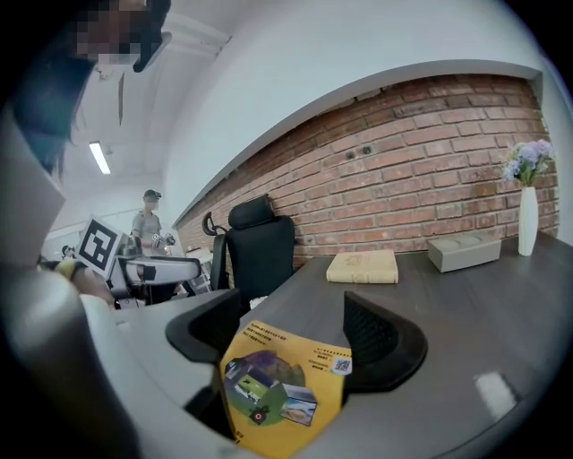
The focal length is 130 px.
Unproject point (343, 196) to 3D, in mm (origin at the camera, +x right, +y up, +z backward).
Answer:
(236, 135, -571)

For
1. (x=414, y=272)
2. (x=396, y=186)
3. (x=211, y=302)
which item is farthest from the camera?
(x=396, y=186)

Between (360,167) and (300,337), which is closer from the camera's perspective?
(300,337)

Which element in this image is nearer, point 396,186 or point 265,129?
point 396,186

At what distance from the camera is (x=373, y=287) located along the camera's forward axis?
0.346m

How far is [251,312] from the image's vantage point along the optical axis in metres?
0.375

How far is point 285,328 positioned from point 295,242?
51.8cm

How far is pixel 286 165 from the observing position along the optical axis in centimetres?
70.5

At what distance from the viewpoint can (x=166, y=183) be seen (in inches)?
92.45

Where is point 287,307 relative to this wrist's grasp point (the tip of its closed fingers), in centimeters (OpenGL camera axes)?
(0.0, -18.5, -26.5)

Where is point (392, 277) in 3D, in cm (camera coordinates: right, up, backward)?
(29.1, -14.3, -32.0)

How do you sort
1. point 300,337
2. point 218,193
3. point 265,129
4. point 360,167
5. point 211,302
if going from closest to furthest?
1. point 211,302
2. point 300,337
3. point 360,167
4. point 265,129
5. point 218,193

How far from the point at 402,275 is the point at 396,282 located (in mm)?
54

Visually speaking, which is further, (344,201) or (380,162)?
(344,201)

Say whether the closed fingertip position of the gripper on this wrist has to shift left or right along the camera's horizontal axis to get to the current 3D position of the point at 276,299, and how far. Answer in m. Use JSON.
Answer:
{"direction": "left", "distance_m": 0.039}

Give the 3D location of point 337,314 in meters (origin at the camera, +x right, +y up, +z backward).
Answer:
(0.119, -0.216, -0.293)

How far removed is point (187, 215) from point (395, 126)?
2791mm

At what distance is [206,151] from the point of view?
954 millimetres

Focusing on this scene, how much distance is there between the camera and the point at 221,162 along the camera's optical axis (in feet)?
2.755

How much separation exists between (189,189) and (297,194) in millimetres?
1411

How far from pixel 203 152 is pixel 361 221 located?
131.6cm

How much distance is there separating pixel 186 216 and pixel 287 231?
2343 millimetres

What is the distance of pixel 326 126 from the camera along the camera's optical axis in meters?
0.532

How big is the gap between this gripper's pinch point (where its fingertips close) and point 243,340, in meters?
0.293

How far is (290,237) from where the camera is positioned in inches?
27.27

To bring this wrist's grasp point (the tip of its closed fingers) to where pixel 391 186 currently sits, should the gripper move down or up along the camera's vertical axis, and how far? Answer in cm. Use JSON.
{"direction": "up", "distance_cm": 21.4}

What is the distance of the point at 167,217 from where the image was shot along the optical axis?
2.771 m
